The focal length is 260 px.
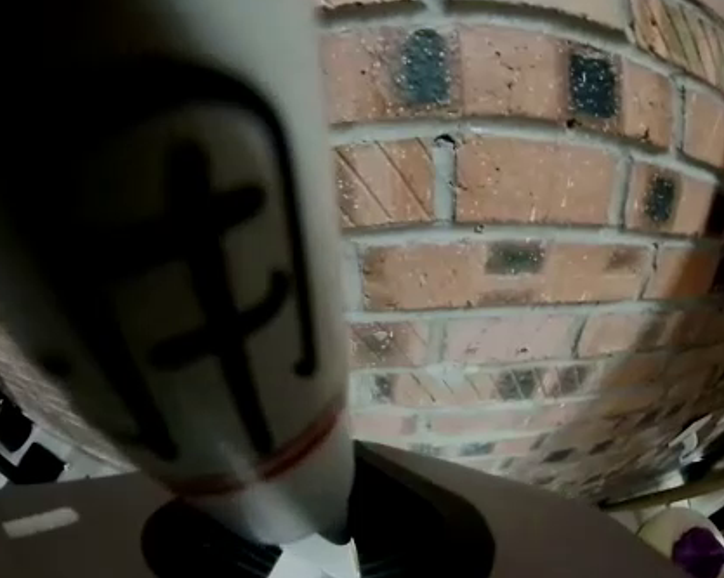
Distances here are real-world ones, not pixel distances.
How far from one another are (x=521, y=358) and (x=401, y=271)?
13.8 cm

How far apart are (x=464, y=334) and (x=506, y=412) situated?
13.4cm

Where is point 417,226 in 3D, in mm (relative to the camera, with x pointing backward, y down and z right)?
(-156, -37, 33)

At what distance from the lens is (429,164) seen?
13.7cm

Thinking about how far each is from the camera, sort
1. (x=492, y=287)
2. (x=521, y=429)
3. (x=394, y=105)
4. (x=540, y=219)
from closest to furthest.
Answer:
(x=394, y=105)
(x=540, y=219)
(x=492, y=287)
(x=521, y=429)

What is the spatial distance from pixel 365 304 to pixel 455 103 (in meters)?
0.133

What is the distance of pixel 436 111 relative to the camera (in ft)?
0.405

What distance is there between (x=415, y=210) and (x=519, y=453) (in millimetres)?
368

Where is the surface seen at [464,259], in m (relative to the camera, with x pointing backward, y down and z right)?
(-0.166, -0.019, 0.065)

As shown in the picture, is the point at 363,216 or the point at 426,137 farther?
the point at 363,216

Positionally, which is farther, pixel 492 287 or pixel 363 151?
pixel 492 287

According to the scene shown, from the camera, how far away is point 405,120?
12.6 centimetres

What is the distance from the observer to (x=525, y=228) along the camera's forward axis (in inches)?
6.00

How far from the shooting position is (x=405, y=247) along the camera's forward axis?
0.164 metres

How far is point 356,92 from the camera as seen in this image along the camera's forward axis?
0.392ft

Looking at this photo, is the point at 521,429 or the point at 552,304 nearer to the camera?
the point at 552,304

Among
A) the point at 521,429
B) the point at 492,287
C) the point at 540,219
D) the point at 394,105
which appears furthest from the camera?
the point at 521,429

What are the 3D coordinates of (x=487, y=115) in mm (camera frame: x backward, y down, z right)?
(-122, -91, 67)

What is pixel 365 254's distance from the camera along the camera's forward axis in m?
0.166

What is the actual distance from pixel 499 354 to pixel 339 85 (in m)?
0.220

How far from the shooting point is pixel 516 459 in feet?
1.035

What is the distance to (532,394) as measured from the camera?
0.776ft
